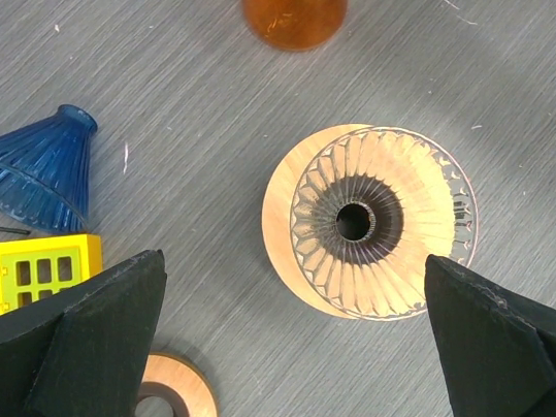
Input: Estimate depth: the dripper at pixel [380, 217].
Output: 278 mm
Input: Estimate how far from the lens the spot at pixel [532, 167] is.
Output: 377 mm
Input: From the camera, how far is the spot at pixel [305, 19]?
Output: 338 mm
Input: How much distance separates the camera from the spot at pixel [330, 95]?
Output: 377 mm
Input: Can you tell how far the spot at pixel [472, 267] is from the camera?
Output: 366 mm
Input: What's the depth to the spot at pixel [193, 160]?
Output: 367 mm
